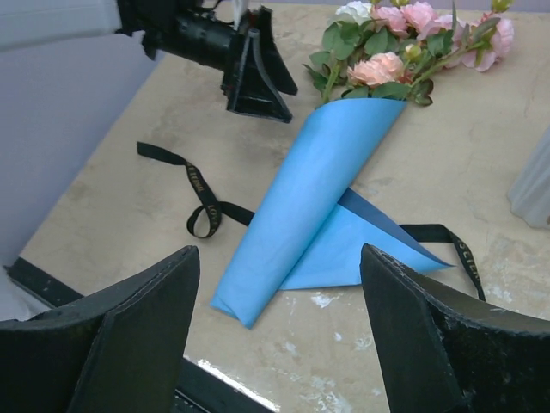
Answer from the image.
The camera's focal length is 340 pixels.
Input: If someone who confuses left with right were asked to point at the object on the right here, which would they point at, the blue paper cone at (304, 238) or the black ribbon at (423, 232)?
Output: the blue paper cone
Input: If a gripper meant to grasp the leftmost of the blue paper cone at (304, 238) or the black ribbon at (423, 232) in the image slipped onto the other one, which did it end up grasping?
Output: the black ribbon
Input: Ranked by vertical place in the image, with rank 1 nearest the top edge, which of the peach rose at (376, 70) or the black ribbon at (423, 232) has the lower-numbered rank?
Output: the peach rose
